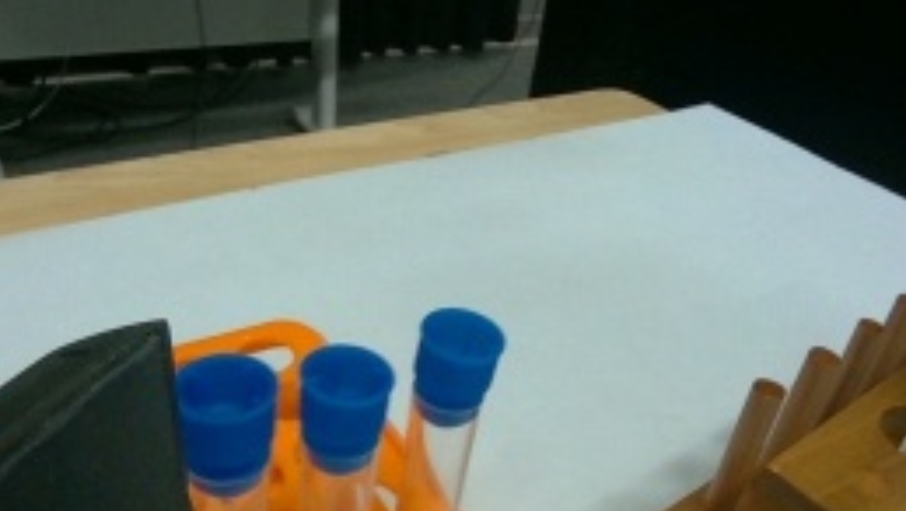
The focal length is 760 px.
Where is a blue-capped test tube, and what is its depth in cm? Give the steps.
Location: (344, 372)
Endpoints: (302, 495), (372, 499)
Size in pixels = sqrt((372 - 302)^2 + (499 - 495)^2) = 70 px
Physical size ≈ 1.3 cm
Depth = focal length * physical size / size in pixels = 760 * 1.3 / 70 = 14.1 cm
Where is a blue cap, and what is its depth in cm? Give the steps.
Location: (229, 383)
Endpoints: (225, 355), (225, 495)
Size in pixels = 495 - 355 = 140 px
Physical size ≈ 2.2 cm
Depth = focal length * physical size / size in pixels = 760 * 2.2 / 140 = 11.9 cm
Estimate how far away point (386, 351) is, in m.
0.323
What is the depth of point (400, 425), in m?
0.290
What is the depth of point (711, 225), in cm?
46.0
